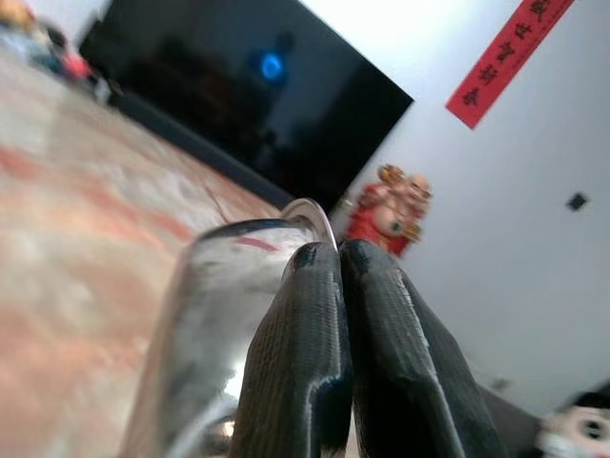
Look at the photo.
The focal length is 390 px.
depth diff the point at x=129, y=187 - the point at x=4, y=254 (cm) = 21.9
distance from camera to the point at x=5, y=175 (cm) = 35.5
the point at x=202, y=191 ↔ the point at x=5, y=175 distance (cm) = 31.8
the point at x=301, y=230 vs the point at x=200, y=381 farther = point at x=301, y=230
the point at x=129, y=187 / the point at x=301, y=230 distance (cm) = 41.3
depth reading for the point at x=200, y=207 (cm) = 58.4
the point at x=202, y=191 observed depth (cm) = 65.6
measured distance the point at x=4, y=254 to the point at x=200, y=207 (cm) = 31.8
